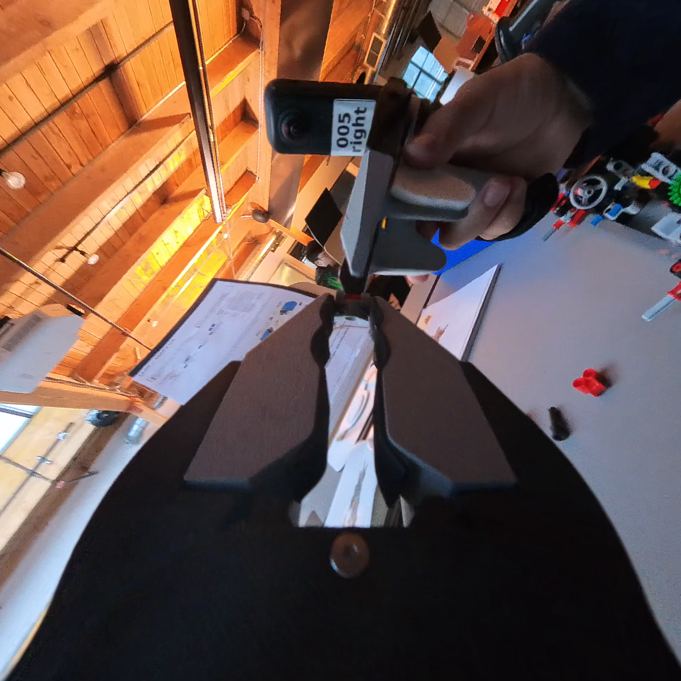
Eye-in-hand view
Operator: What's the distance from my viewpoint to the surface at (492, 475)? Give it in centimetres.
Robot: 6.5
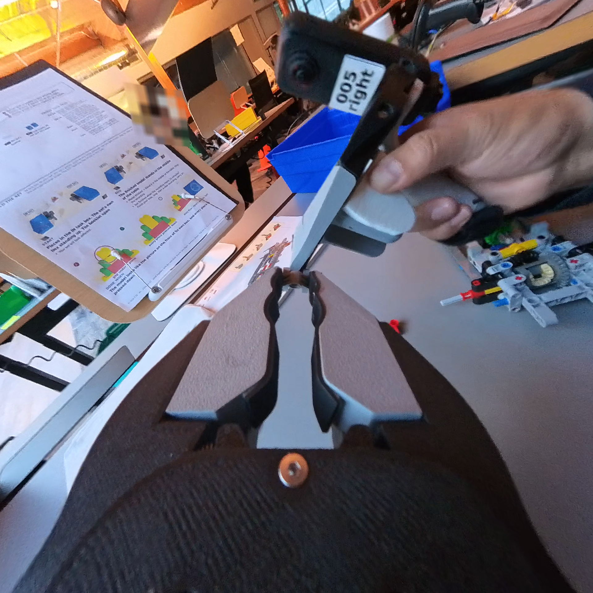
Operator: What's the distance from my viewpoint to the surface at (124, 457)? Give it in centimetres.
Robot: 5.5
